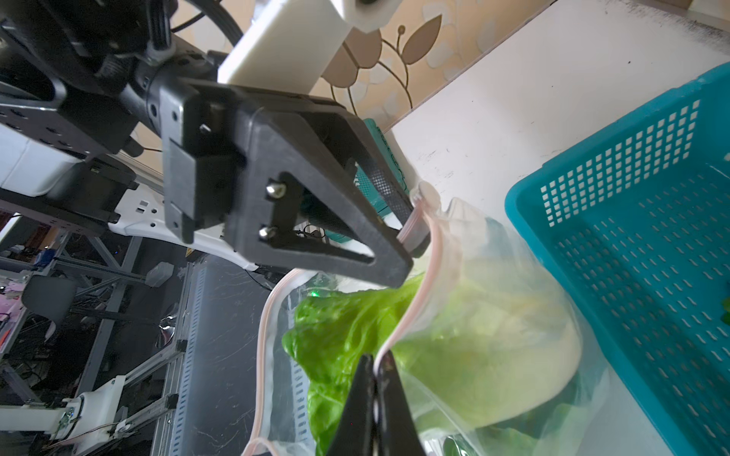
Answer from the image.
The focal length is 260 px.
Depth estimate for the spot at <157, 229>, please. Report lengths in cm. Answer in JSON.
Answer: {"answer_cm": 36.8}
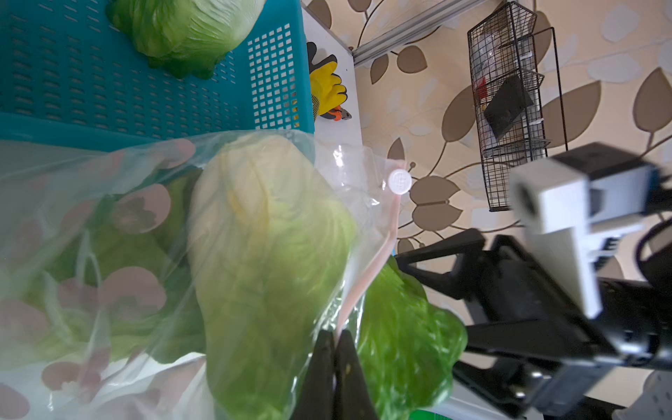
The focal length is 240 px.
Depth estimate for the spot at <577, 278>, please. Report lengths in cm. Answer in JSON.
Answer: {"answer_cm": 14.7}
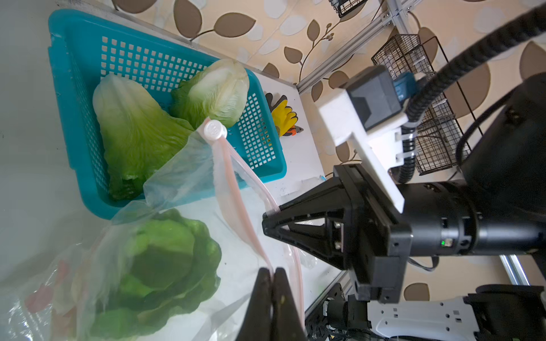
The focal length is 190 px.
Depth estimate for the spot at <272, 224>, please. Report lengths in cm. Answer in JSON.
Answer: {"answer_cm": 18.4}
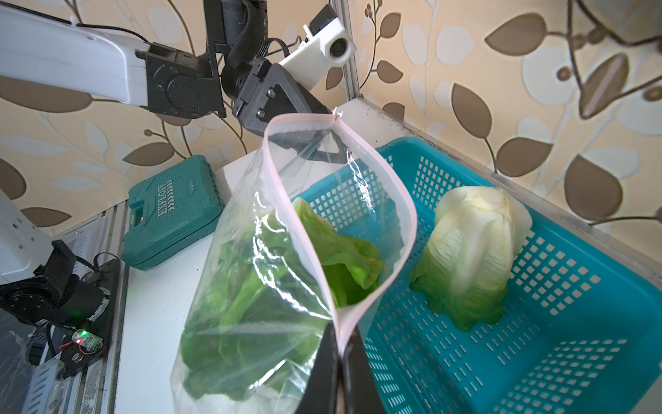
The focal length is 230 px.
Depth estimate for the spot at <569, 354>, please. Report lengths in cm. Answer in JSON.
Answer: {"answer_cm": 23.8}
